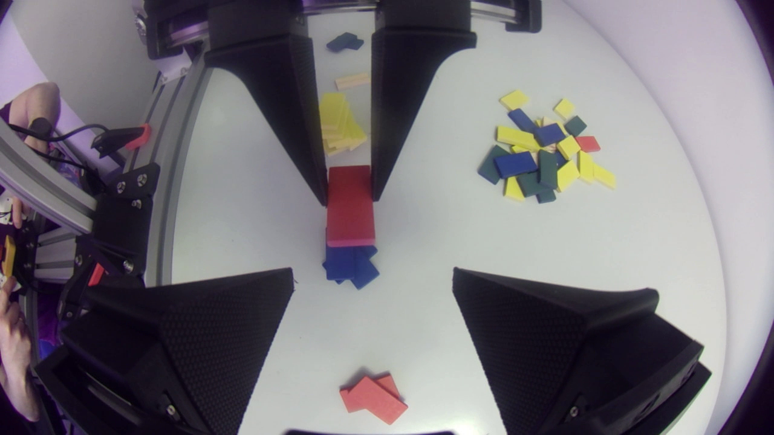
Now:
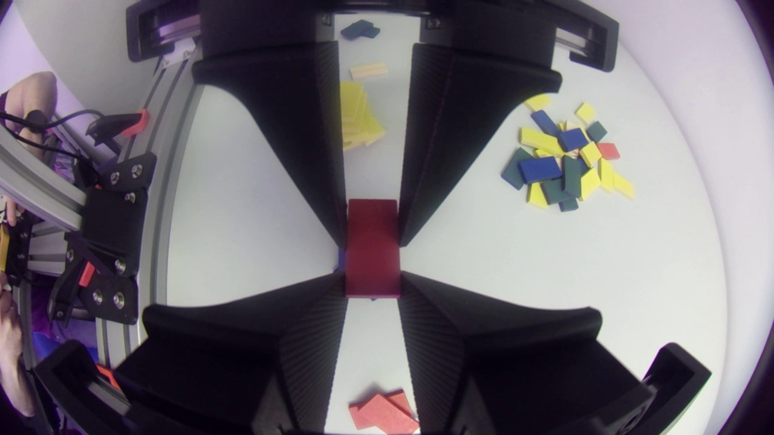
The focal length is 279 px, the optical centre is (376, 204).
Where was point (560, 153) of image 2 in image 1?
[536, 148]
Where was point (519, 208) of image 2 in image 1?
[496, 202]
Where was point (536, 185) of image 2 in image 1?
[512, 179]
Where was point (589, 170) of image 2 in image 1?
[566, 163]
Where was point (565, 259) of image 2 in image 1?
[544, 248]
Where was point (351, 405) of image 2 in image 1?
[341, 388]
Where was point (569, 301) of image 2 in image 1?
hidden
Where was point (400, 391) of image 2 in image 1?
[387, 375]
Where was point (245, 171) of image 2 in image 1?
[242, 178]
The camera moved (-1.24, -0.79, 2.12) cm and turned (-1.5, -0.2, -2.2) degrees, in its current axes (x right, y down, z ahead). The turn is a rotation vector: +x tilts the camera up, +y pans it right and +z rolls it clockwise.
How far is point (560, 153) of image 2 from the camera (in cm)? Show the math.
Match in image 1: (536, 148)
Lens distortion: too large to triangulate
Depth ~ 23.6 cm
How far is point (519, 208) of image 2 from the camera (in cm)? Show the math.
Match in image 1: (496, 202)
Lens distortion: too large to triangulate
Depth ~ 22.1 cm
